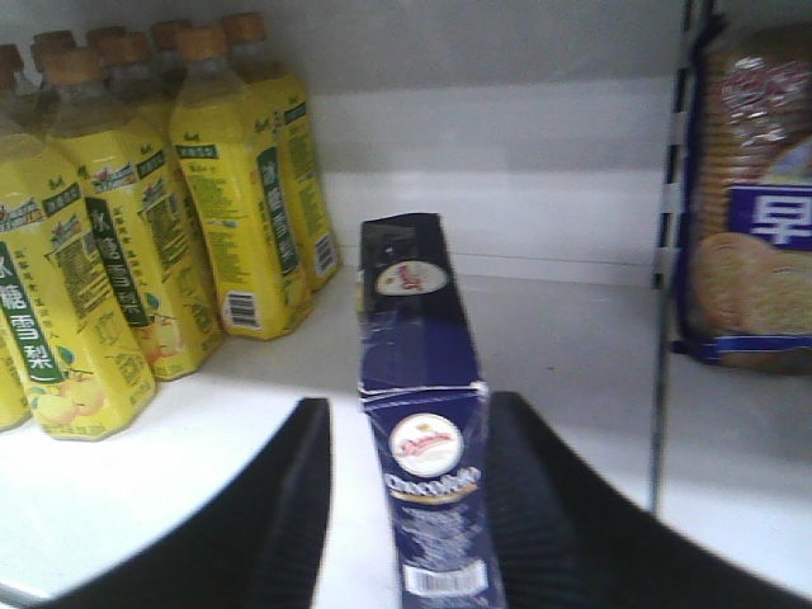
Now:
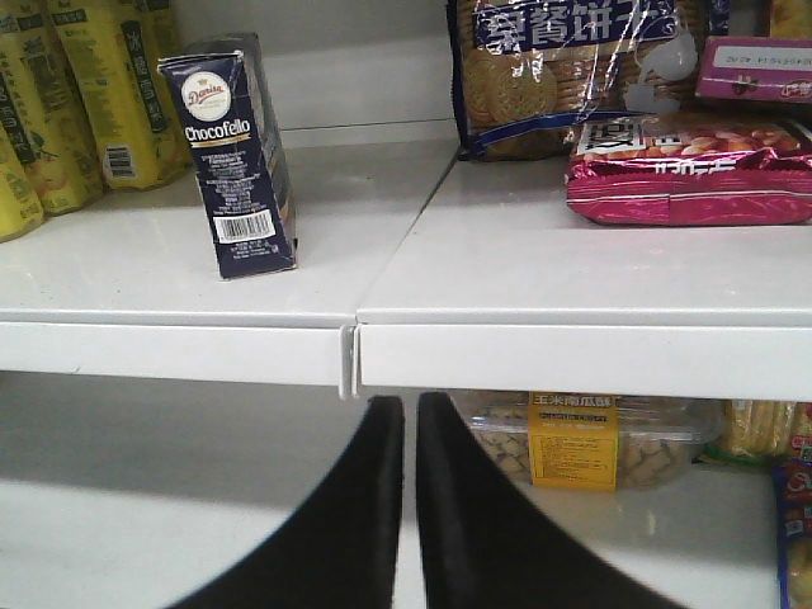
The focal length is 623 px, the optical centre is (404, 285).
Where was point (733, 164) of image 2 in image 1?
out of view
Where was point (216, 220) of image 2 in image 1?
[408, 569]
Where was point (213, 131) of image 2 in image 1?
[427, 486]
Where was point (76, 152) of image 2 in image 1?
[195, 306]
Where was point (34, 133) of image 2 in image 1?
[150, 295]
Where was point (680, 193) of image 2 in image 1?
out of view
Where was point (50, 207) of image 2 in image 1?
[162, 374]
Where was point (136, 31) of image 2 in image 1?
[272, 159]
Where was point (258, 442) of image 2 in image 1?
hidden
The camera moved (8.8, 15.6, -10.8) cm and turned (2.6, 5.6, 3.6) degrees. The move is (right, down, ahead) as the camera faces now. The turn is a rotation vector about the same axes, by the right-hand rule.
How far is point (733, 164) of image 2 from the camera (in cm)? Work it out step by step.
In image 1: out of view, so can't triangulate
Depth ~ 30.0 cm
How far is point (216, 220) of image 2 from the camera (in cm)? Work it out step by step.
In image 1: (408, 569)
Lens distortion: small
Without the rotation = (408, 569) rotated by (-2.6, -5.6, -3.6) degrees = (366, 606)
Shift in y = 606 - 220 = 386 px
Pixels from centre = 606 - 285 = 321 px
Depth = (focal length * move down - pixels from centre * move ahead) / shift = (623 * 15.6 - 321 * (-10.8)) / 386 = (9718.8 - (-3466.8)) / 386 = 13185.6 / 386 = 34.2 cm
